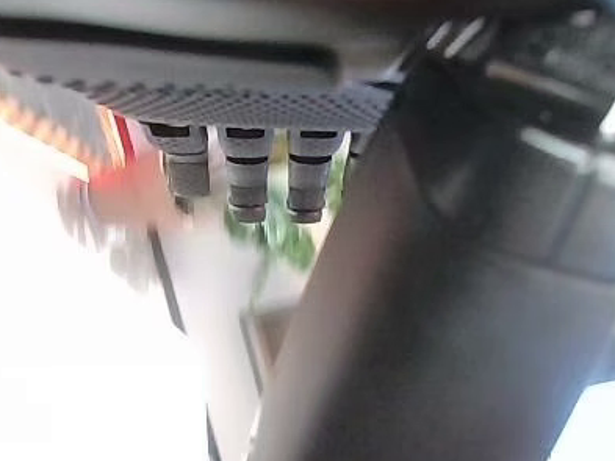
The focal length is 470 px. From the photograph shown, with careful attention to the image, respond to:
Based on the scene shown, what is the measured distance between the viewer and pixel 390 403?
0.213 feet

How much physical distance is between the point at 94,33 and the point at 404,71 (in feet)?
0.131

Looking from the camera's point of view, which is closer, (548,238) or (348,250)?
(548,238)

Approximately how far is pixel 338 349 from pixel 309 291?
0.58 inches

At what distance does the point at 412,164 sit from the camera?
6.3cm

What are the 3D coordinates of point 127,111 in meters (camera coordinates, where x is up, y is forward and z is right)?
(0.021, 0.084, -0.032)

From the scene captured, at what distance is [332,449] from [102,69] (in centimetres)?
6.6

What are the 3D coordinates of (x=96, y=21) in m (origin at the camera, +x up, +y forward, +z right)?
(0.025, 0.056, -0.026)

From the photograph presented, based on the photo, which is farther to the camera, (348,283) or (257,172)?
(257,172)

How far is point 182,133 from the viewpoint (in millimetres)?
148

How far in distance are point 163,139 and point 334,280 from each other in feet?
0.321

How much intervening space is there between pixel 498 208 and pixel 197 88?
0.159 ft

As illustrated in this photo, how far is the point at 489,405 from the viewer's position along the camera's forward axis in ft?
0.202

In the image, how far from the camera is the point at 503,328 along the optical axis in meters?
0.057

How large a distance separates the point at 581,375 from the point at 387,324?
25 mm

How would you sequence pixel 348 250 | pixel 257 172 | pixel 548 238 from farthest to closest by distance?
pixel 257 172
pixel 348 250
pixel 548 238

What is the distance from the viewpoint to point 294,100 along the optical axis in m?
0.080

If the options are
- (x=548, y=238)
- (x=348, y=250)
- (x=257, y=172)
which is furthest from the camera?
(x=257, y=172)

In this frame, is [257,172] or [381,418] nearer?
[381,418]

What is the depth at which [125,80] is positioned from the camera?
72 mm

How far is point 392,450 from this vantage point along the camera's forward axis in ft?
0.219

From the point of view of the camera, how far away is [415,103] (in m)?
0.063

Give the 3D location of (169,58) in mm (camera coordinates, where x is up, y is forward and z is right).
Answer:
(24, 64, -19)
